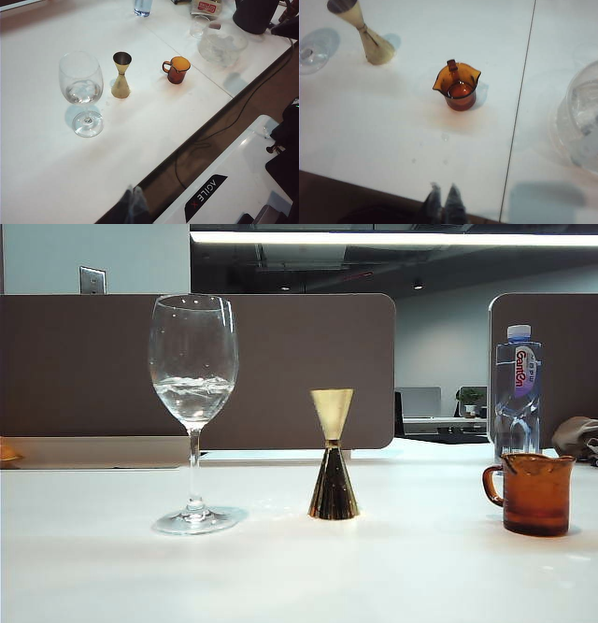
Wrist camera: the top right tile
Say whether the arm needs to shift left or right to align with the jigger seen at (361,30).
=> left
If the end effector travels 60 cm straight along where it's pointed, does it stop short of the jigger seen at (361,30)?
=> nope
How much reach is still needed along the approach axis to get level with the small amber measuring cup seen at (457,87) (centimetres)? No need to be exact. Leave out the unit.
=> 27
